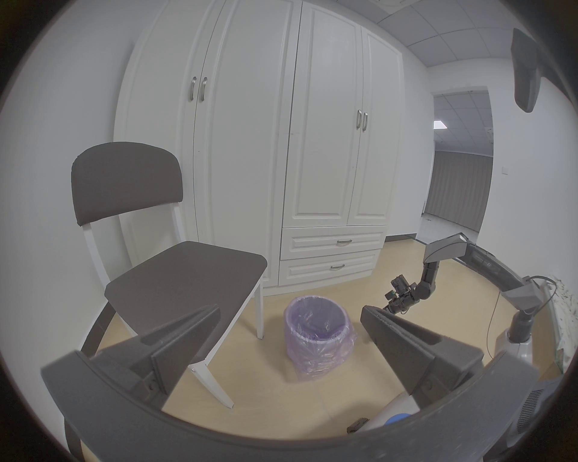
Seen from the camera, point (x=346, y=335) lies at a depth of 0.440 meters.
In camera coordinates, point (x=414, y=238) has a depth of 2.178 meters.
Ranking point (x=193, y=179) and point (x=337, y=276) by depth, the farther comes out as point (x=337, y=276).
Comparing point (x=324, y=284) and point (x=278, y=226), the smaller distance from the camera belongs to point (x=278, y=226).
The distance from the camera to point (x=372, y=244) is 1.031 meters.
